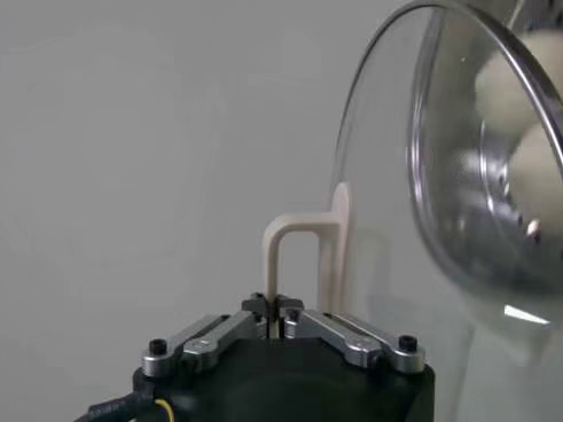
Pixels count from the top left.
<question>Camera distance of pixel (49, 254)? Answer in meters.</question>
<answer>0.564</answer>
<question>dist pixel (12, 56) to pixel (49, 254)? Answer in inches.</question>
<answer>11.7</answer>
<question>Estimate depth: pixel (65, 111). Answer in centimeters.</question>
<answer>52.8</answer>
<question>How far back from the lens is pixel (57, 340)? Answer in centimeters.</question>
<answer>59.2</answer>
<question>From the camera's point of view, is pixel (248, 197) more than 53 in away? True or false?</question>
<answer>false</answer>
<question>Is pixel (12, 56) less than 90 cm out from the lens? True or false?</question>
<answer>true</answer>
